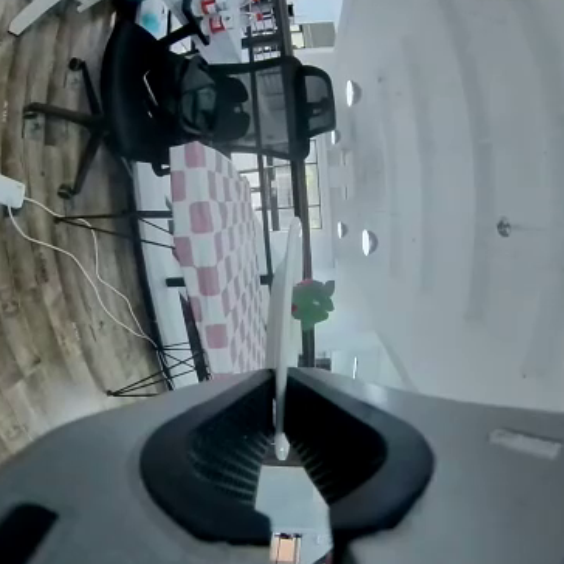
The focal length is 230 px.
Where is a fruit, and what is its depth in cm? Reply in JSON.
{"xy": [309, 301], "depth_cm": 17.5}
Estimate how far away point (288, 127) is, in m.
1.078
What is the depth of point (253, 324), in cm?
113.6
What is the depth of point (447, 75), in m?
2.764
